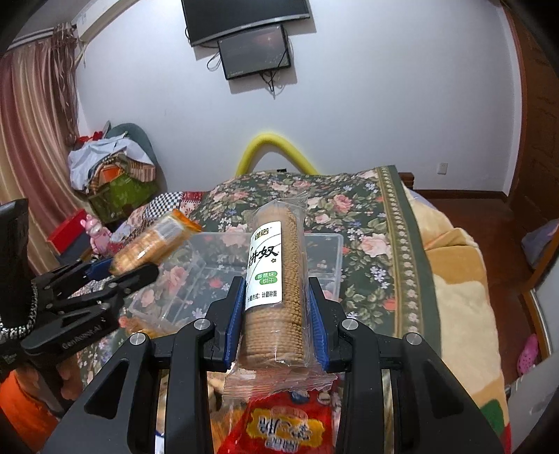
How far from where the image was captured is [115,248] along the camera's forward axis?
2.622 ft

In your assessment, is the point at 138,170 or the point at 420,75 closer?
the point at 420,75

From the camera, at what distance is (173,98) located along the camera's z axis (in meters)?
1.168

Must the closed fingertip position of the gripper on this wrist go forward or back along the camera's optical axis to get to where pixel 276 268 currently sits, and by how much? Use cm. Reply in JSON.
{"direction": "back", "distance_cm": 1.8}

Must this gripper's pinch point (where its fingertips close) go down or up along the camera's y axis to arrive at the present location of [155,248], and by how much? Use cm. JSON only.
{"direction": "up", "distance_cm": 2.3}

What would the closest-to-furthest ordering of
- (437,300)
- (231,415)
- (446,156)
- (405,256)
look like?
(231,415), (437,300), (405,256), (446,156)

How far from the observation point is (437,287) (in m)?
0.226

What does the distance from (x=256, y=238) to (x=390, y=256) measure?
259 millimetres

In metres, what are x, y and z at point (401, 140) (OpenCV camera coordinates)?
(0.836, -0.596, 1.134)

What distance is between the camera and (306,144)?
1286 millimetres

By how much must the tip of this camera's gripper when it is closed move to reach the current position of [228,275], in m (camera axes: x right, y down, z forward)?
(-0.074, 0.033, 0.212)

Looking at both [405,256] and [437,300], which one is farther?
[405,256]

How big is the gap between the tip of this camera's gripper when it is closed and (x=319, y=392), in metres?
0.124

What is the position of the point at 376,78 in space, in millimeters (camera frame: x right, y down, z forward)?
(604, -902, 925)

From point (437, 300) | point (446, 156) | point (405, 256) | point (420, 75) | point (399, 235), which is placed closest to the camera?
point (437, 300)

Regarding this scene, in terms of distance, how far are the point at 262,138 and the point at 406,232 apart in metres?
1.163

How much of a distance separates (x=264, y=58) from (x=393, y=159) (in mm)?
1032

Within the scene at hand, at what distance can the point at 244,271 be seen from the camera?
1.118 feet

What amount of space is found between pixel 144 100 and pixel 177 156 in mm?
551

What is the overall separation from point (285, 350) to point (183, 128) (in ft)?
5.211

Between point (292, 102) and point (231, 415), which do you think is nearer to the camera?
point (231, 415)

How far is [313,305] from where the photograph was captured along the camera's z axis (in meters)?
0.094

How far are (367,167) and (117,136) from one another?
1859 mm

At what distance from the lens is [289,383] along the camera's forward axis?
8.8 cm

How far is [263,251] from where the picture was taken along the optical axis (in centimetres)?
12.0

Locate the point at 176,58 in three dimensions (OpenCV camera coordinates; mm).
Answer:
(-645, -1153, 978)

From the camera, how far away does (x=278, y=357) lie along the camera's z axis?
8.0 centimetres
